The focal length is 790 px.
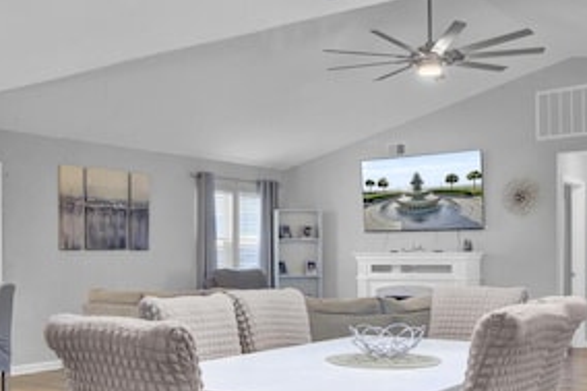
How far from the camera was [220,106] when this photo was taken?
815cm

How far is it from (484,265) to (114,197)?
429cm

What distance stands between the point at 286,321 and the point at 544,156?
6380mm

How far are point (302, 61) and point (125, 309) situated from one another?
2959mm

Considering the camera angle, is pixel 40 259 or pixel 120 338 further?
pixel 40 259

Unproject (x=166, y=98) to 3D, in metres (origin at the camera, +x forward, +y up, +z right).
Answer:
(7.66, 0.92, -1.22)

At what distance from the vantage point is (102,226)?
26.4 feet

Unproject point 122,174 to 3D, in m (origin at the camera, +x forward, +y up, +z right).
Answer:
(8.33, 0.21, -1.80)

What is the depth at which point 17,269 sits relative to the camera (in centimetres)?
724

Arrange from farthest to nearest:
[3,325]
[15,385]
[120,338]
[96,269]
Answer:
[96,269]
[15,385]
[3,325]
[120,338]

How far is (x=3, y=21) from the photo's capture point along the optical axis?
4163 mm

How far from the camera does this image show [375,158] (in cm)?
1011

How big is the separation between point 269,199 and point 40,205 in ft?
11.3

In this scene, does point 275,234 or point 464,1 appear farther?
point 275,234

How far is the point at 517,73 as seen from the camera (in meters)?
9.06

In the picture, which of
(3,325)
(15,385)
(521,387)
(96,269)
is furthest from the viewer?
(96,269)

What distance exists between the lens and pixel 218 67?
7394mm

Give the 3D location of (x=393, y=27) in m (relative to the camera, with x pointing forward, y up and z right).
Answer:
(7.45, 1.51, 0.91)

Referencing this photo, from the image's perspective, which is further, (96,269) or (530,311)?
(96,269)

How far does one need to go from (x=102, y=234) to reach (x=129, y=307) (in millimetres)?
1872

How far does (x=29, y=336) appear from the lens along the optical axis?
24.0 ft

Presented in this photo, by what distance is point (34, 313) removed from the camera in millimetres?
7357

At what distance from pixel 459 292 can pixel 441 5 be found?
4220mm
